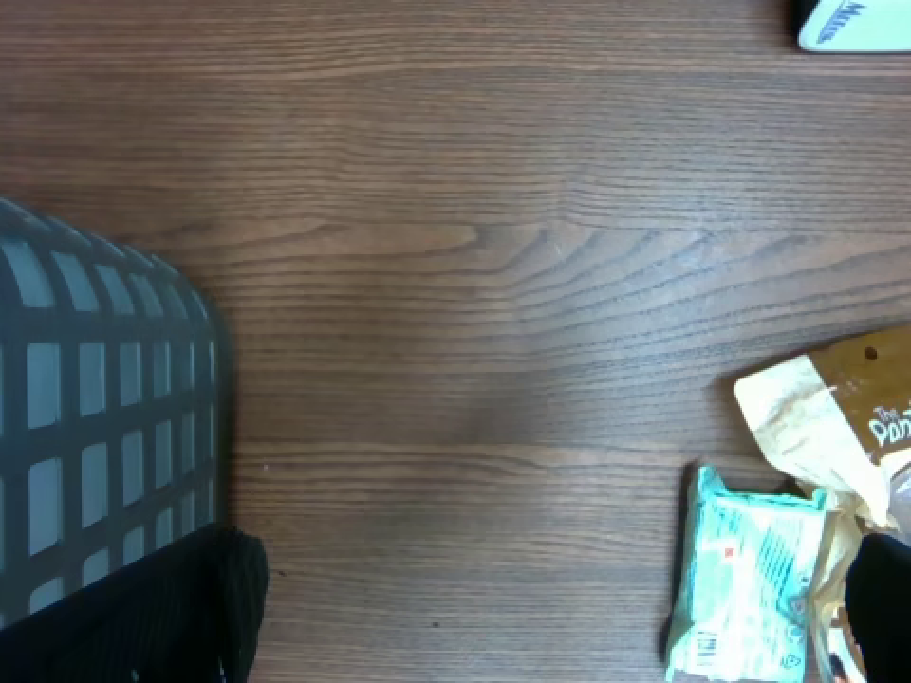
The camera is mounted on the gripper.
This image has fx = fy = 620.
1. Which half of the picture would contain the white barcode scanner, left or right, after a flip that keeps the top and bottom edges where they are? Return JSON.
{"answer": "left"}
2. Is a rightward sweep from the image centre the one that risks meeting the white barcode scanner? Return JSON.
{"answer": "yes"}
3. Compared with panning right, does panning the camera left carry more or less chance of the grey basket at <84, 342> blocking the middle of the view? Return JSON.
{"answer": "more"}
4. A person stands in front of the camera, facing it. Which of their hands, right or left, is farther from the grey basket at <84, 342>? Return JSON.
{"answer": "left"}
